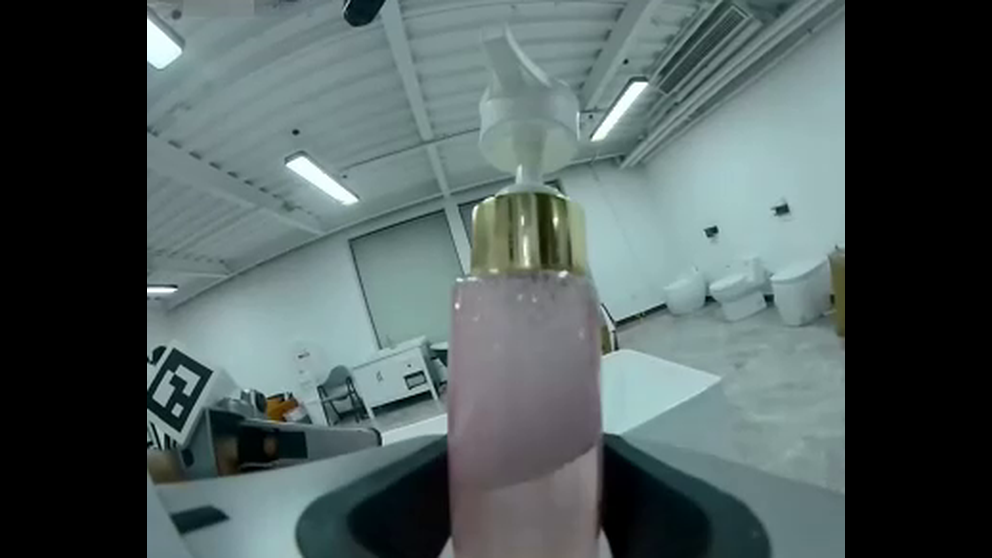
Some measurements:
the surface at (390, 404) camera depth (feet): 13.8
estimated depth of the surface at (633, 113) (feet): 11.4
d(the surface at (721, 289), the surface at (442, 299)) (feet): 12.6
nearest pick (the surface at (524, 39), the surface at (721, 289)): surface at (524, 39)
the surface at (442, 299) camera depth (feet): 14.9
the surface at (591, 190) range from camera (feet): 15.4
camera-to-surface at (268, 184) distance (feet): 9.0
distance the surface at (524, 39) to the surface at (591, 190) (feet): 10.1
